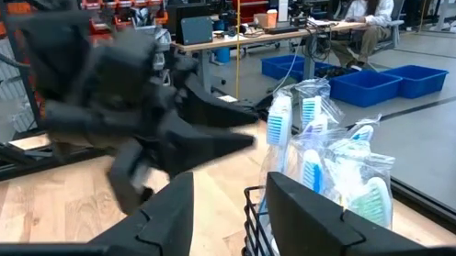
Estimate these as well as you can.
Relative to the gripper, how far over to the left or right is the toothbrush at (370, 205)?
Relative to the jaws, the side-to-side position of the toothbrush at (370, 205) is 0.069 m right.
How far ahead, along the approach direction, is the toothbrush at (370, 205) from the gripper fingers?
The along-axis distance from the fingertips to the toothbrush at (370, 205) works out to 0.022 m.
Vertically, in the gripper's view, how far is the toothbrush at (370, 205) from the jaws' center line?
On the wrist cam picture, the toothbrush at (370, 205) is away from where the fingers aim, vertically, by 0.025 m down.
